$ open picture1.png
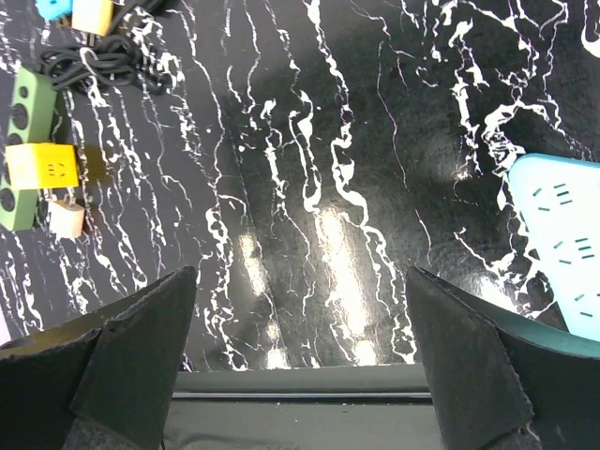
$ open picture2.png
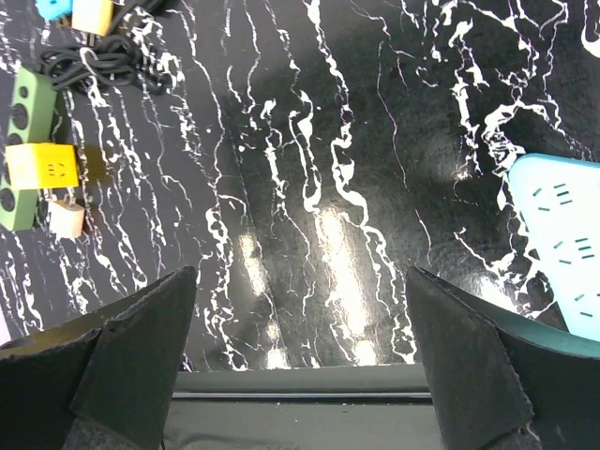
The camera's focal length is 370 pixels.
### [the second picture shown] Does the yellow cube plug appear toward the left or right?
left

